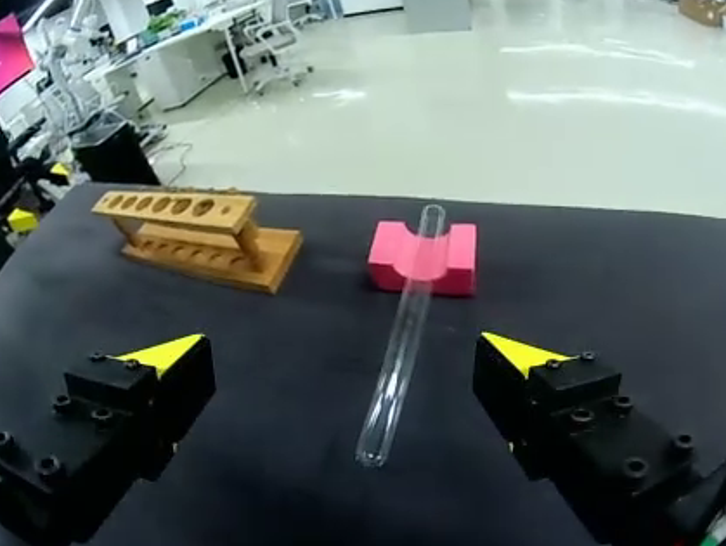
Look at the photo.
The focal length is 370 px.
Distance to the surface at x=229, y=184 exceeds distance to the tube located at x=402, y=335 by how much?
Roughly 1708 millimetres.

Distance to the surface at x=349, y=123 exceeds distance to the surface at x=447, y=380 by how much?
Roughly 1907 millimetres.

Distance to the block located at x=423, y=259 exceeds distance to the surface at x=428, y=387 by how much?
Roughly 44 millimetres.

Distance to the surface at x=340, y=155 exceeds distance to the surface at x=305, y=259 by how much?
Roughly 1602 millimetres.

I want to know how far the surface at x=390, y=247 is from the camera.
Roughly 278 millimetres.

